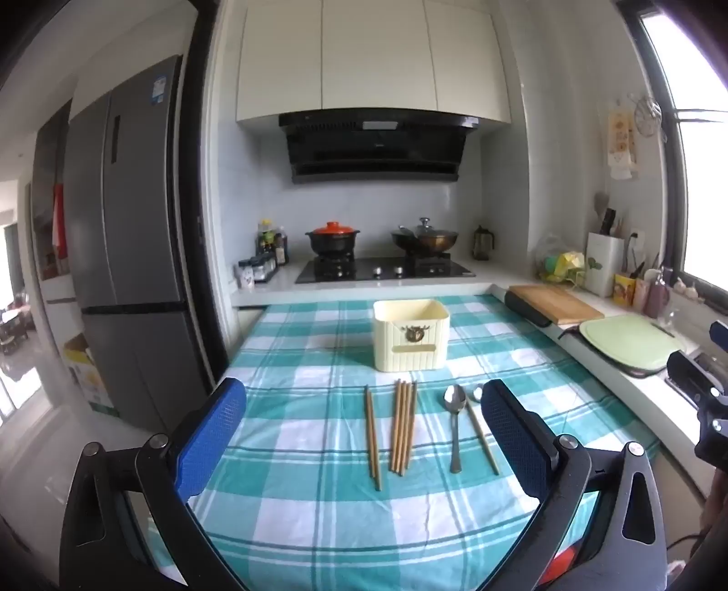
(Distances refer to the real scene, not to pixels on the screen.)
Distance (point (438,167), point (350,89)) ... 24.8 inches
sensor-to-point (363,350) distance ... 28.1 inches
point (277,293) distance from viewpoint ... 40.1 inches
